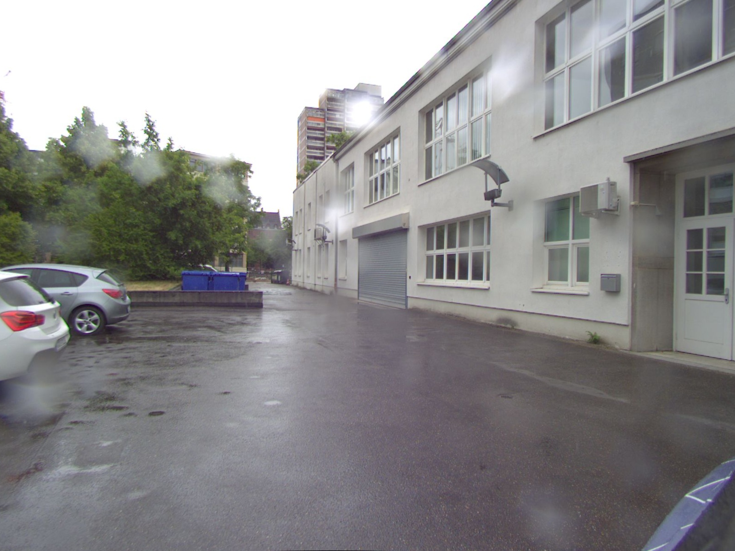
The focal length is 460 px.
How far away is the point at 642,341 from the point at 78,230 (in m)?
23.2

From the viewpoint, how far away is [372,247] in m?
22.6

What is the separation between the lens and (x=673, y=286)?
354 inches

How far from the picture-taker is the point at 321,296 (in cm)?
2685

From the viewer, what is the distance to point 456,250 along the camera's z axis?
15545 millimetres

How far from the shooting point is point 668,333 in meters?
8.93

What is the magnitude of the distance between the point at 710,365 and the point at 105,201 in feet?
86.1

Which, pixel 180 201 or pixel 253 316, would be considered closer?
pixel 253 316

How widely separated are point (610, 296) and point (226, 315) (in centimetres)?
1038

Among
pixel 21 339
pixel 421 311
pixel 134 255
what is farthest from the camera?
pixel 134 255

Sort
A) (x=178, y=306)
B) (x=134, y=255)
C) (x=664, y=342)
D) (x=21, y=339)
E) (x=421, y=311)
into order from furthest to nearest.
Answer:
(x=134, y=255)
(x=421, y=311)
(x=178, y=306)
(x=664, y=342)
(x=21, y=339)

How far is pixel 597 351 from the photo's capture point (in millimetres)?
8597

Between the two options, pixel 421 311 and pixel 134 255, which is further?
pixel 134 255

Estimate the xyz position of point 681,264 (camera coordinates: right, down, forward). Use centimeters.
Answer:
(580, -20, 893)

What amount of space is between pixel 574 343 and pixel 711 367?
99.5 inches

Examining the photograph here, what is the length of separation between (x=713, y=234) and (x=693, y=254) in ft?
3.84

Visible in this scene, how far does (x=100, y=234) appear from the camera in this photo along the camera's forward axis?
21221 mm

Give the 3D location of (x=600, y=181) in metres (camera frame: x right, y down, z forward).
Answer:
(4.45, -1.74, 9.09)

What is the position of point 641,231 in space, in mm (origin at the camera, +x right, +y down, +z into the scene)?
(5047, -782, 8837)

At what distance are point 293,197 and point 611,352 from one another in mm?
37891

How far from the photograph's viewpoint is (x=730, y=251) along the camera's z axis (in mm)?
8134

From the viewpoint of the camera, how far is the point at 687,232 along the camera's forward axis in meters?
8.84

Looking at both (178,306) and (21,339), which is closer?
(21,339)
